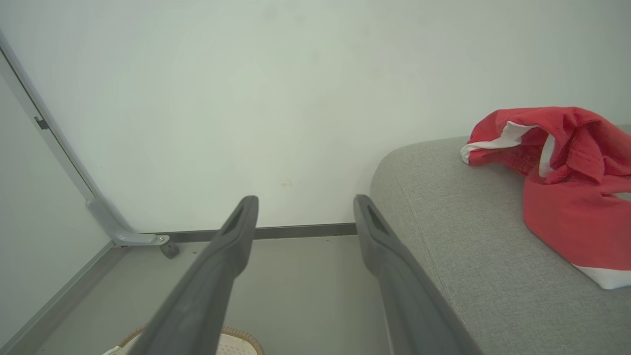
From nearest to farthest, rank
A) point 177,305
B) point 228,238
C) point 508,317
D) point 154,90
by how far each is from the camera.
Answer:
point 177,305 < point 228,238 < point 508,317 < point 154,90

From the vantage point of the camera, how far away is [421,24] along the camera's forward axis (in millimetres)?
474

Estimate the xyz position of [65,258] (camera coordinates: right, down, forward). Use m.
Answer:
(-0.756, 0.188, 0.680)

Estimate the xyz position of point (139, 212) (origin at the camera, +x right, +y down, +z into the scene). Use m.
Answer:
(-0.622, 0.058, 0.826)

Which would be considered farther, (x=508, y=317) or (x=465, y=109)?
(x=465, y=109)

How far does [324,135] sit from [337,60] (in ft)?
0.571

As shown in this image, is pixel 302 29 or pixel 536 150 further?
pixel 302 29

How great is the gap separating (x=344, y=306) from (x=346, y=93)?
1.723ft

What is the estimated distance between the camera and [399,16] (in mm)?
470

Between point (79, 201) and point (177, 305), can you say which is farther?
point (79, 201)

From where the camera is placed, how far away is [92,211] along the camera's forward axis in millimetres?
761

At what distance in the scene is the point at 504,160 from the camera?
36.6 centimetres

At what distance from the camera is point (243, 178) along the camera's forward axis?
72.0cm

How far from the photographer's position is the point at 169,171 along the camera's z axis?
0.725m

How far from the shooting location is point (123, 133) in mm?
664

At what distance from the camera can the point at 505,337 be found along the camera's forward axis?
0.679 feet

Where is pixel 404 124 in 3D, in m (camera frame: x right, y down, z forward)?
(0.217, -0.175, 0.592)

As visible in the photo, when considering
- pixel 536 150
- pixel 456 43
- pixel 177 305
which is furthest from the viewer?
pixel 456 43

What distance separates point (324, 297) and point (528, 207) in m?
0.500

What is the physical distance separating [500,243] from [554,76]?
1.624ft

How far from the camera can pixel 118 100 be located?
0.612m

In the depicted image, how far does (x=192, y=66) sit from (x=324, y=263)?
2.047ft

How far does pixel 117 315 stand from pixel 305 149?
71.9 cm
